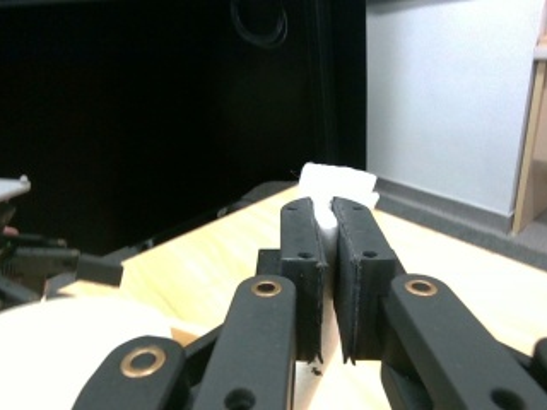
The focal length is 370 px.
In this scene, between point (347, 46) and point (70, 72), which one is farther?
point (347, 46)

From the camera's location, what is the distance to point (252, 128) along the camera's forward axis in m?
1.51

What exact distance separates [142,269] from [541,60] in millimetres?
1349

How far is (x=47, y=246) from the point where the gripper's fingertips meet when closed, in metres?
0.32

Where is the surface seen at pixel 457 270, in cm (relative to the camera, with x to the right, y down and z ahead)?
(21.8, 7.8, 43.0)

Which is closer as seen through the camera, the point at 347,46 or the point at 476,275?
the point at 476,275

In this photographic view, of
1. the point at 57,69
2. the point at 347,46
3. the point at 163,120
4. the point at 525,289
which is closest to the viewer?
the point at 525,289

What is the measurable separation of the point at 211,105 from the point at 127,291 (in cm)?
100.3

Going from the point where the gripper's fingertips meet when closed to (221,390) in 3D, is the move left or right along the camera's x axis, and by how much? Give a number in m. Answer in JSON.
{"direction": "left", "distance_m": 0.021}

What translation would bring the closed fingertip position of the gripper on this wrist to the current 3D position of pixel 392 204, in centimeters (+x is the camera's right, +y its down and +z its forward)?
(56.8, -1.1, 168.3)

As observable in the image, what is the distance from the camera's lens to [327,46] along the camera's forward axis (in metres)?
1.50

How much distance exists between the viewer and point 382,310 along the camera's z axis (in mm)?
75

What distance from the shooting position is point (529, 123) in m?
1.25

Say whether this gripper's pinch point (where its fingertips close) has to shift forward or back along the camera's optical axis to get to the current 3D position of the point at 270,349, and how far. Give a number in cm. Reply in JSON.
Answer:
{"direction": "back", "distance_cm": 5.7}

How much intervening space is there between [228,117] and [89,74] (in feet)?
1.59

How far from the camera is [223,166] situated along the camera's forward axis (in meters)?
1.47

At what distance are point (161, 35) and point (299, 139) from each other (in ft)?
2.30

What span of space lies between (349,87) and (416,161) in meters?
0.46

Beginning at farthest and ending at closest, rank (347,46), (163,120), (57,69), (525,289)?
(347,46) → (163,120) → (57,69) → (525,289)

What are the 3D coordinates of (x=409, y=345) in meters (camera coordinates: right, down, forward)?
(0.022, 0.023, 0.060)

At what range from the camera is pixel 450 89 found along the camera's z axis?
142.4cm

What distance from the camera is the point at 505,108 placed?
1296 millimetres

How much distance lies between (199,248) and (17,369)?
1.486ft

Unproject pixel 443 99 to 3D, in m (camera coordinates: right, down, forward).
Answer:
(0.684, -0.423, 1.459)

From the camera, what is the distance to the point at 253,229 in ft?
1.95

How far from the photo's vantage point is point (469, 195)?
5.015 feet
